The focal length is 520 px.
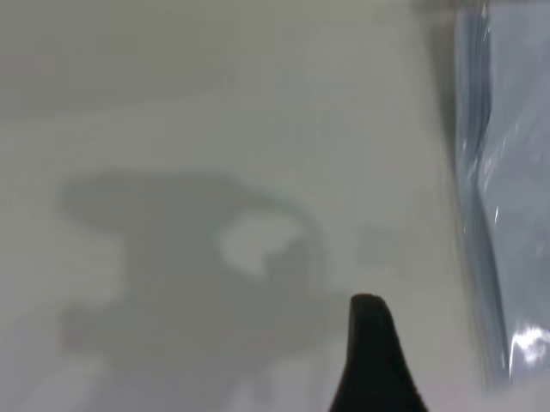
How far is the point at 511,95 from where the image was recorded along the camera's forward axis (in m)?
0.33

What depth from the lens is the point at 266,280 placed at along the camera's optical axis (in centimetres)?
29.3

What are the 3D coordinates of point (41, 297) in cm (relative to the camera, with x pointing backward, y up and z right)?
(-27.0, -4.3, -12.1)

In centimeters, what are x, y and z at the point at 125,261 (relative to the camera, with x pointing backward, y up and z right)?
(-27.9, -2.6, -8.2)

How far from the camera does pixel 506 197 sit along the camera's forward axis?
0.32 metres

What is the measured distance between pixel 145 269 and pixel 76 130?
81mm

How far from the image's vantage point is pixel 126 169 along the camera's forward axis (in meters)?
0.28

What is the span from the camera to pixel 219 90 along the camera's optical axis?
295mm

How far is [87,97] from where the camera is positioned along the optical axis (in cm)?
28.1

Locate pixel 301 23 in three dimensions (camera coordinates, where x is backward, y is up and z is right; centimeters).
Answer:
(-30.7, 11.0, 1.2)

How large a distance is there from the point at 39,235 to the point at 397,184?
199 mm

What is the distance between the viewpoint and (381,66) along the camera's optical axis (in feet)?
1.03

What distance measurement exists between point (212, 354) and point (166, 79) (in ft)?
0.50

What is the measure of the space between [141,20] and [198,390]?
20.3cm

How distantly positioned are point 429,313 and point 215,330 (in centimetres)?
12.5

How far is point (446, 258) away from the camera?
1.034 ft

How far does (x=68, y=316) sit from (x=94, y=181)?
0.07 m

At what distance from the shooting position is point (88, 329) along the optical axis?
27.3cm
